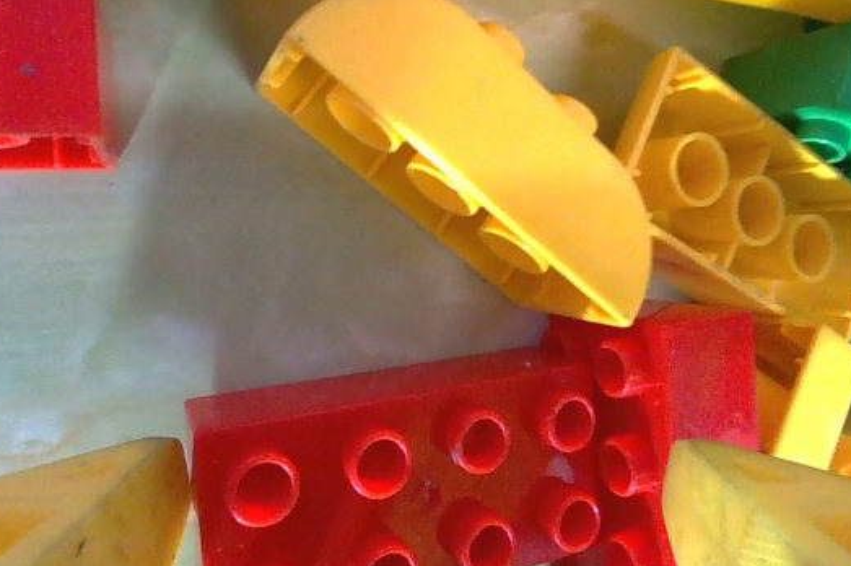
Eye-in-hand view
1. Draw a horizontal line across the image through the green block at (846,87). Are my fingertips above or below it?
In the image, the fingertips are below the green block at (846,87).
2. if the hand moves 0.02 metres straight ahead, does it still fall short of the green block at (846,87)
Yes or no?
yes
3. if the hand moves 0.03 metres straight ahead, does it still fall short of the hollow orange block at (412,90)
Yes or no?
no
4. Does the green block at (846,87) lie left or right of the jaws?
The green block at (846,87)? right.
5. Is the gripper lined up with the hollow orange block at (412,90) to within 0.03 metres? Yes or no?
no
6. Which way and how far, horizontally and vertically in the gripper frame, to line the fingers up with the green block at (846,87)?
Go 0.076 metres right and 0.039 metres up.
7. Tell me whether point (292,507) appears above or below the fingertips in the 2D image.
Point (292,507) appears below the fingertips in the 2D image.
